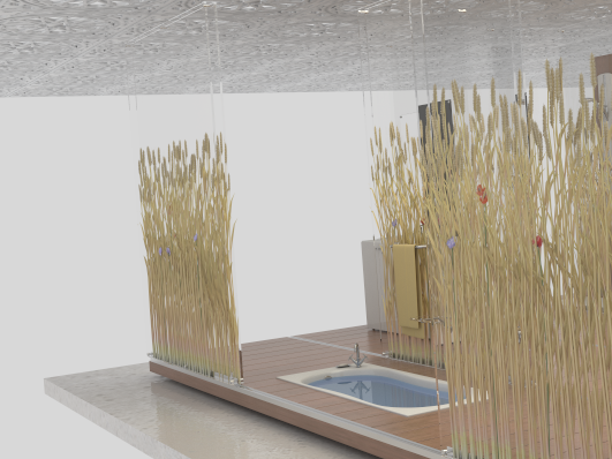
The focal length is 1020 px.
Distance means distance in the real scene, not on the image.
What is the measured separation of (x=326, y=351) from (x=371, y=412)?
2.33m

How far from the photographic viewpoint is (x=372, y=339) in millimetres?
8588

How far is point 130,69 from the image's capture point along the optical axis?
8.42 m

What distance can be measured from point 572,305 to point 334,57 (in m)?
8.18

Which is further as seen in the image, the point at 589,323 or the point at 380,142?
the point at 380,142

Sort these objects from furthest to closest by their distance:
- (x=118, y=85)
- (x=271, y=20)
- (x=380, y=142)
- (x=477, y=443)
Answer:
(x=118, y=85)
(x=271, y=20)
(x=380, y=142)
(x=477, y=443)

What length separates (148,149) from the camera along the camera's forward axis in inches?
322

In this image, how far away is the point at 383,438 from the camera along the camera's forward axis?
17.3ft

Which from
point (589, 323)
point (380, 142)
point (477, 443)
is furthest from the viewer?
point (380, 142)

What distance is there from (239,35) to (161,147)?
7.14 ft

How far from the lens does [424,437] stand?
204 inches

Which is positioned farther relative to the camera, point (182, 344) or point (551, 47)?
point (182, 344)

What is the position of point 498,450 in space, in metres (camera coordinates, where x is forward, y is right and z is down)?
(4.37, 0.83, 0.95)

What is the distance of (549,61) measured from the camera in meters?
3.86

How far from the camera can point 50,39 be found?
924cm

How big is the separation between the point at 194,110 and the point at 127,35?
7.72 feet

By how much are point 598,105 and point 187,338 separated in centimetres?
469

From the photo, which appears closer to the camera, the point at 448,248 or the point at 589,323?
the point at 589,323

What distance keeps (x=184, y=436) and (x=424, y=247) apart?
79.1 inches

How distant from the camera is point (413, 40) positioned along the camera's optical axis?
4.69 meters

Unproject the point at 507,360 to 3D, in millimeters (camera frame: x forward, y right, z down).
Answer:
(4262, 845, 548)

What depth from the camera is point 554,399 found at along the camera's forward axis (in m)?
4.01

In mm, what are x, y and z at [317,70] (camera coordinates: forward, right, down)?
(12960, 148, -2017)
